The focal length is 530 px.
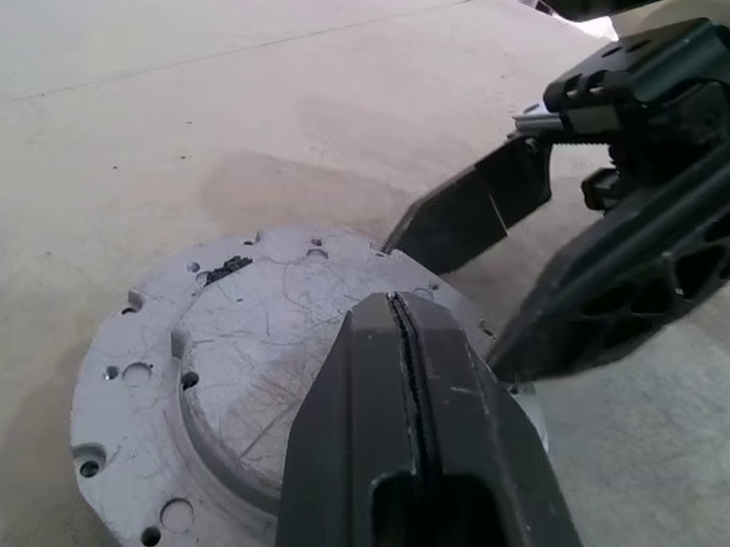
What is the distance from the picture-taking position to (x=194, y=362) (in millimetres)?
100

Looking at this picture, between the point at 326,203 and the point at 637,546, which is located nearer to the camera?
the point at 637,546

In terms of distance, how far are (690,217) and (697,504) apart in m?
0.089

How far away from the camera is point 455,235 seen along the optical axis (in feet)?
0.561

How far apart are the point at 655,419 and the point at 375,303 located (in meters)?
0.119

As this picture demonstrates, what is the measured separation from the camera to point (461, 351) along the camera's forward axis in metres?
0.072

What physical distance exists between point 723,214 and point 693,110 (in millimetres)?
26

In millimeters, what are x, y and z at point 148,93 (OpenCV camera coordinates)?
(-101, -84, 238)

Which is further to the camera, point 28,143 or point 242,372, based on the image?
point 28,143

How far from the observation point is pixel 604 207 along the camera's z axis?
17.3cm

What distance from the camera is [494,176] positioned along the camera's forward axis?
0.567 ft

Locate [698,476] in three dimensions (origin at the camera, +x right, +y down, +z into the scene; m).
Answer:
(0.094, 0.057, 0.151)

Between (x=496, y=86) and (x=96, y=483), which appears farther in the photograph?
(x=496, y=86)

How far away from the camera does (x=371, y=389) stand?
6.6cm

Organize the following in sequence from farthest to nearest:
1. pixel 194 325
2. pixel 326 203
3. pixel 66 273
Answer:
pixel 326 203
pixel 66 273
pixel 194 325

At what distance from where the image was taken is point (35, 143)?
19.6 centimetres

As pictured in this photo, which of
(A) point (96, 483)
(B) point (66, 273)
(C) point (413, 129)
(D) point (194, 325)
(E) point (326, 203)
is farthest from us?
(C) point (413, 129)

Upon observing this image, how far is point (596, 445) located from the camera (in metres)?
0.150

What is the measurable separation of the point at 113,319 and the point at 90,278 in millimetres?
57

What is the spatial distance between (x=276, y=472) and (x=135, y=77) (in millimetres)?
227

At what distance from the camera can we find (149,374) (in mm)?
100

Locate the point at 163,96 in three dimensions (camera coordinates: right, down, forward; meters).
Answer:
(-0.094, -0.083, 0.239)

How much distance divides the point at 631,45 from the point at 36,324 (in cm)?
17.2
